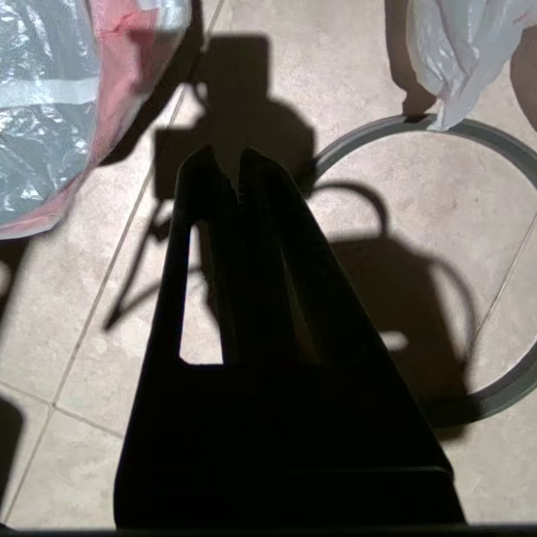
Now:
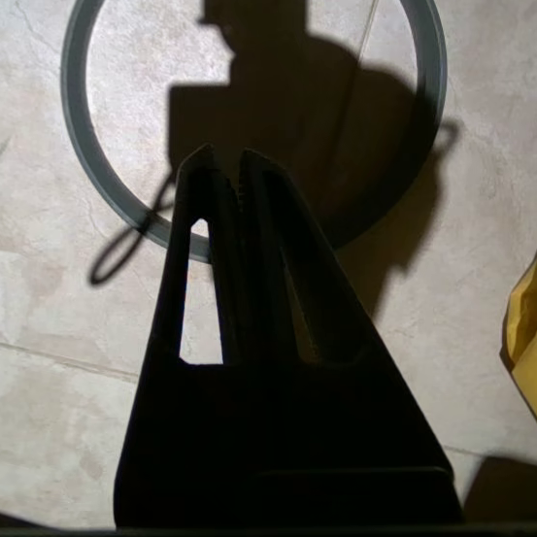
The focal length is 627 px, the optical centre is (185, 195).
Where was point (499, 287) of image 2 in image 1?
out of view
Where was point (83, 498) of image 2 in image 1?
out of view
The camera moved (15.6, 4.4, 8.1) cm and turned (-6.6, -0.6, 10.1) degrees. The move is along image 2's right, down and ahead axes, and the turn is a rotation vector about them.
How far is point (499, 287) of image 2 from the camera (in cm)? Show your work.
Match in image 1: out of view, so can't triangulate
Depth ≈ 45.1 cm
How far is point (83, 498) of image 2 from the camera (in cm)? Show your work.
Match in image 1: out of view, so can't triangulate
Depth ≈ 50.7 cm
